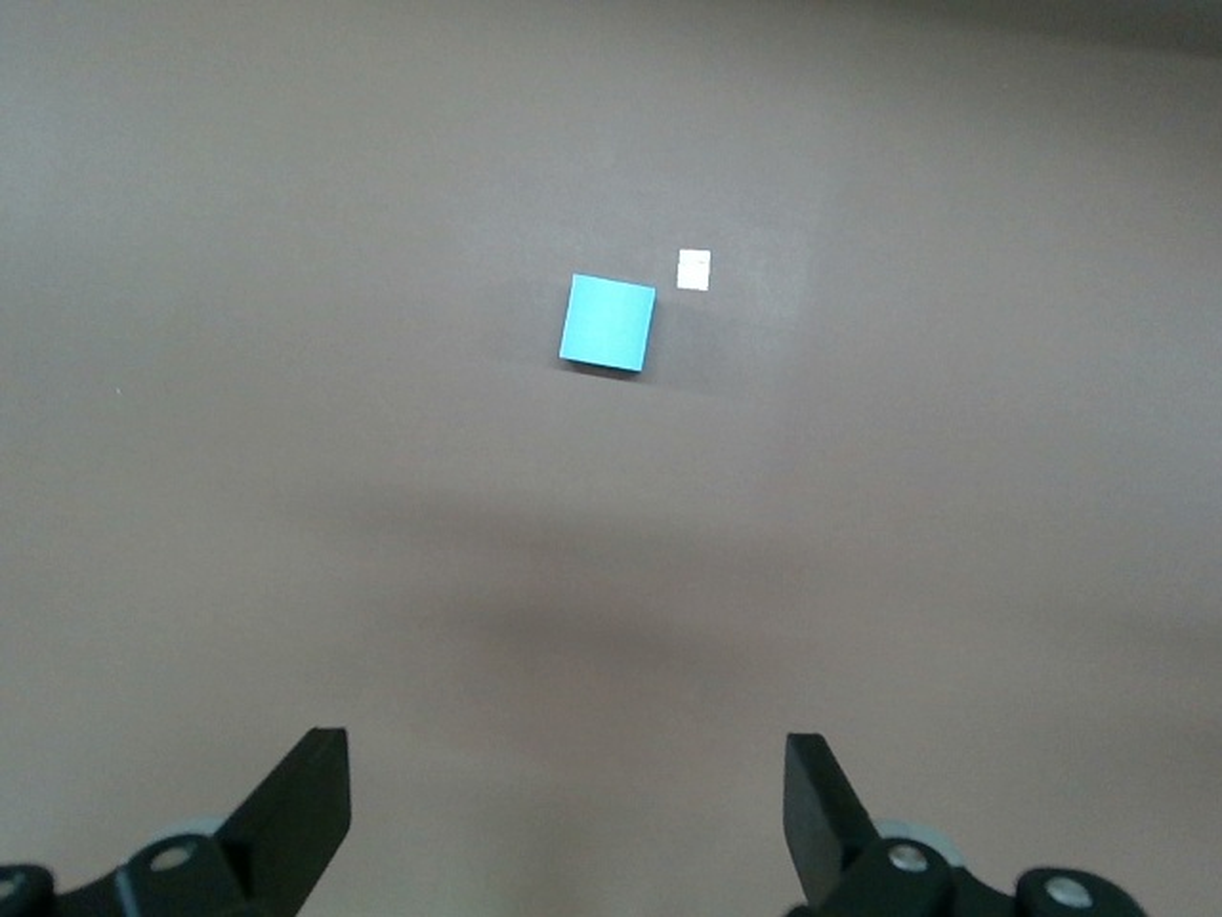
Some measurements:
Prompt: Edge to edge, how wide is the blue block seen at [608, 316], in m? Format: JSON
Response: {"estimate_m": 0.063}

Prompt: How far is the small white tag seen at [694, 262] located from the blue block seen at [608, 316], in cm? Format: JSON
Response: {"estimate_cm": 8.1}

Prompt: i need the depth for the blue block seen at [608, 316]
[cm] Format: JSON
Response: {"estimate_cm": 56.4}

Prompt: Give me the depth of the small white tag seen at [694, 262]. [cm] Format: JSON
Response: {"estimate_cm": 57.6}

